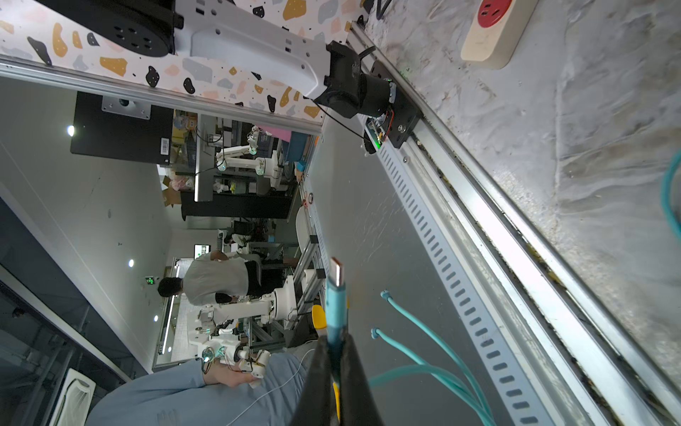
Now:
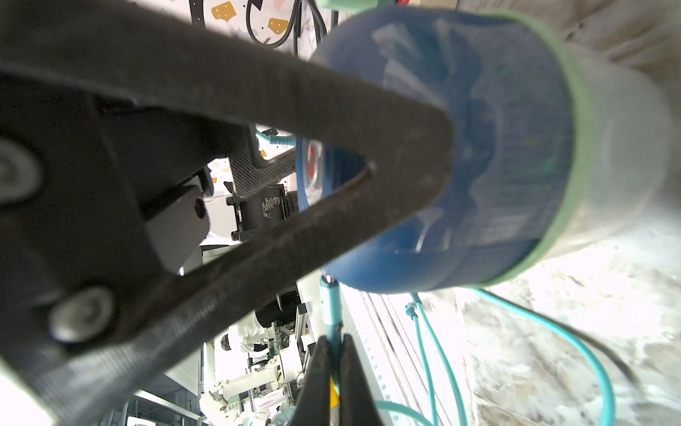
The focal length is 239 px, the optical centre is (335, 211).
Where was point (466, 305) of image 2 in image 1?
[570, 82]
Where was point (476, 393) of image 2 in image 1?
[563, 157]
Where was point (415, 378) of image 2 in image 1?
[480, 200]
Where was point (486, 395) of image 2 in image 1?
[575, 151]
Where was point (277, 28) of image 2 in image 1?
out of view
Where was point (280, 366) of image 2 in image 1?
[273, 302]
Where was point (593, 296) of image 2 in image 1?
out of view
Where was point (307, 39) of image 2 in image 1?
out of view
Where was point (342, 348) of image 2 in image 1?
on the gripper
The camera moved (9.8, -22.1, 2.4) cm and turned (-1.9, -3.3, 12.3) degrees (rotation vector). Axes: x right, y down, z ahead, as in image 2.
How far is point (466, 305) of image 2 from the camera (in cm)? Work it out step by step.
Same point in image 1: (570, 82)
Lens distortion: small, but non-square pixels can throw off triangulation
Estimated depth ~ 17.3 cm
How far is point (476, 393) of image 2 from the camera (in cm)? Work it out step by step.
Same point in image 1: (563, 157)
Lens distortion: small, but non-square pixels can throw off triangulation
Estimated depth ~ 17.7 cm
